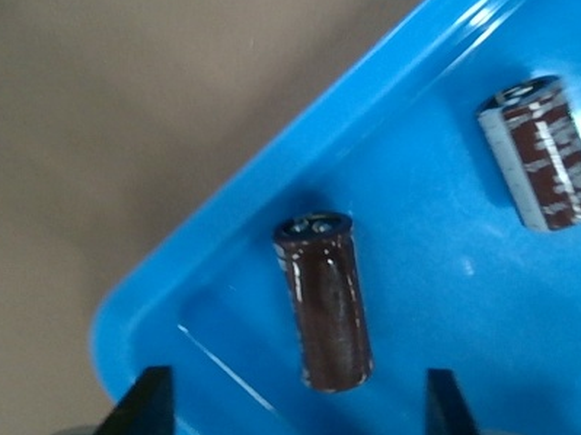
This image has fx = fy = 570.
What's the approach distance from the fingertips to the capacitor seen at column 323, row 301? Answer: about 1.4 inches
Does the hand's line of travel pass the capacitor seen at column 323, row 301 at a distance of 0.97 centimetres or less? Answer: no
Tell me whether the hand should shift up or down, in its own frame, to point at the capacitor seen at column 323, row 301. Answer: up
